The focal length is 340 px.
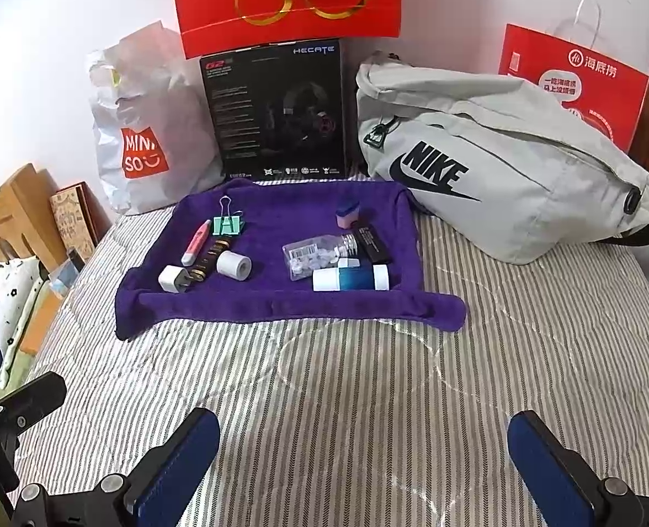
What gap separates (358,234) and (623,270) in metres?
0.396

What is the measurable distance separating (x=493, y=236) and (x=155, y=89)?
500 mm

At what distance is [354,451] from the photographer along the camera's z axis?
24.5 centimetres

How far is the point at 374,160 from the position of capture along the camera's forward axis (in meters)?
0.494

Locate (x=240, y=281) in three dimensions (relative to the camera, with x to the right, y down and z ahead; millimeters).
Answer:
(-100, 19, 397)

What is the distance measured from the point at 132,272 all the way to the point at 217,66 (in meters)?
0.314

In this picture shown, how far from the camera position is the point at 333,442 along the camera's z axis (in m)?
0.252

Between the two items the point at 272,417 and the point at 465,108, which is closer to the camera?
the point at 272,417

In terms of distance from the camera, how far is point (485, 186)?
1.130ft

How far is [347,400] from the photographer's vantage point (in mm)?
280

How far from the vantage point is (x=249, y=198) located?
490 millimetres

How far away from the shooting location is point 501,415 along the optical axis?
24.8 centimetres

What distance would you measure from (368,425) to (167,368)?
0.722ft

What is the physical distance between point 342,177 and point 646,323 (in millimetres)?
506

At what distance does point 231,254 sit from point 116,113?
0.278 meters

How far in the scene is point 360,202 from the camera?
466 mm

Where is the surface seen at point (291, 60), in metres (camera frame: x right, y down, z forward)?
(-0.054, -0.287, 0.418)

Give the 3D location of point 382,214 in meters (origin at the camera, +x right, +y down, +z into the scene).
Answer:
(0.077, -0.066, 0.452)

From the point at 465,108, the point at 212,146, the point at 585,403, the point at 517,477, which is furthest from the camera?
the point at 212,146

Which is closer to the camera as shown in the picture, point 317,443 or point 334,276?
point 317,443

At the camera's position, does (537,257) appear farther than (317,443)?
Yes

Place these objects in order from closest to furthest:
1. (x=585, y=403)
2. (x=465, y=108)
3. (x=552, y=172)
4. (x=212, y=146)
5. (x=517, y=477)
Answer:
(x=517, y=477) → (x=585, y=403) → (x=552, y=172) → (x=465, y=108) → (x=212, y=146)

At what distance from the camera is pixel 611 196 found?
0.886 ft
